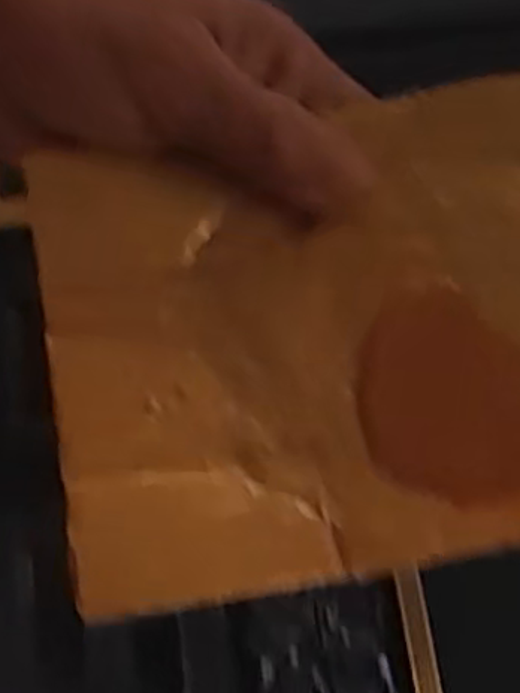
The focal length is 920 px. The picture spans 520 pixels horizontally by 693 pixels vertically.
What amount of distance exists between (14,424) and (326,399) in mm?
236

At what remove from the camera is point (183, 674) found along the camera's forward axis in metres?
0.380

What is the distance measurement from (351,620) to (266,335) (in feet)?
0.678

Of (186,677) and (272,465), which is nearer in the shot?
(272,465)

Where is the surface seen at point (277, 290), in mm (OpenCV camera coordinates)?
(4, -13, 222)

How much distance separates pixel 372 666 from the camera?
378mm

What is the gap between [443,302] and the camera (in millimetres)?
220

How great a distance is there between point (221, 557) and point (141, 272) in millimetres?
72

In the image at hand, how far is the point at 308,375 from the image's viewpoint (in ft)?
0.701

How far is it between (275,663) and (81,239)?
0.732 feet

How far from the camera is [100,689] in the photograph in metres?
0.379

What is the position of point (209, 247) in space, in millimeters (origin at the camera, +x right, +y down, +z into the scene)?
(-12, -24, 225)

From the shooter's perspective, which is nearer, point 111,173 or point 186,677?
point 111,173

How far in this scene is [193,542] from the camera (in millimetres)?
195

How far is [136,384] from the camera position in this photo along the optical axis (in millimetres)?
209

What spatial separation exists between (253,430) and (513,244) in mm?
78

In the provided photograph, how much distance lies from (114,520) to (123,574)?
0.012m

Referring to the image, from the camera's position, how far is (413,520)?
199 millimetres

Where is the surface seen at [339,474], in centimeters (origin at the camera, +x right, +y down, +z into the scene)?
(1.8, 2.9, 20.4)

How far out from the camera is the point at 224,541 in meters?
0.197
